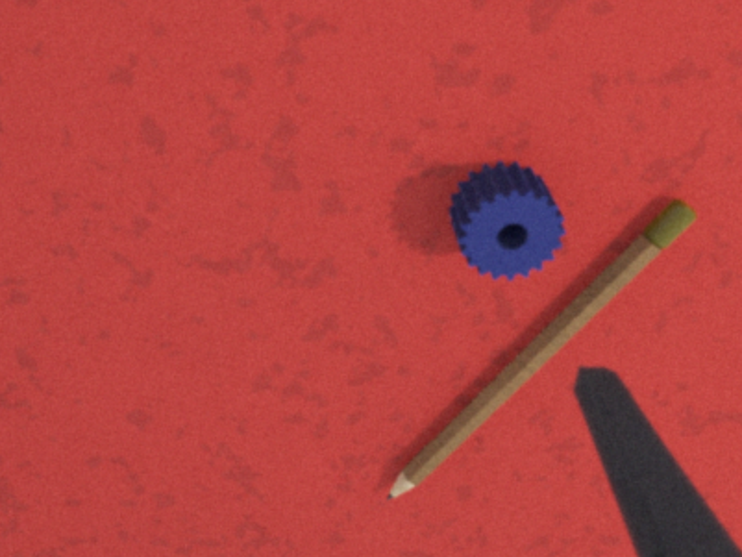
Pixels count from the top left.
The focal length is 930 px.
the gear at <500, 206> along-axis distance ahead of gripper - 0.117 m
depth reading for the pencil at <550, 341> - 0.279 m
gap fingertips the surface at <417, 413> - 0.191 m
